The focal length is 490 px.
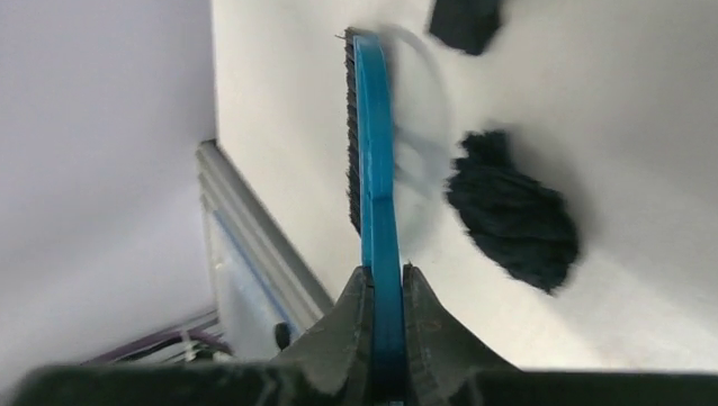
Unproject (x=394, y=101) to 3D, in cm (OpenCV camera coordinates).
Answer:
(1.5, -4.2, 20.3)

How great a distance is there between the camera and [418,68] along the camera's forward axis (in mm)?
185

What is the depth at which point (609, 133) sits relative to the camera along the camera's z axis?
0.421 ft

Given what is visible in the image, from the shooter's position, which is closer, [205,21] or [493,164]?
[493,164]

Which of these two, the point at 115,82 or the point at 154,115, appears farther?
the point at 154,115

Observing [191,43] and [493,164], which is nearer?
[493,164]

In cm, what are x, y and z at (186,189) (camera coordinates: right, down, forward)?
(-16.7, -1.3, 48.7)

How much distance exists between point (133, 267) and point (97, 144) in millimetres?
162

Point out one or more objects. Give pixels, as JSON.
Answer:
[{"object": "brush", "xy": [374, 168]}]

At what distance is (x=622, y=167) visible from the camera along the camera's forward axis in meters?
0.128

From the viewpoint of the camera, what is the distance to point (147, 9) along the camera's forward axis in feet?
1.163

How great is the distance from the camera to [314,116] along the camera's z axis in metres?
0.265

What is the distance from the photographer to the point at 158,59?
382mm

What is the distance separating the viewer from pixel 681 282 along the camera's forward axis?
4.85 inches

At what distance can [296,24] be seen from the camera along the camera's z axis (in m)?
0.251

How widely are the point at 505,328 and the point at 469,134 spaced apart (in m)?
0.082

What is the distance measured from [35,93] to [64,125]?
0.031 meters

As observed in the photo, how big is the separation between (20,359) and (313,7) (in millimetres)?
492
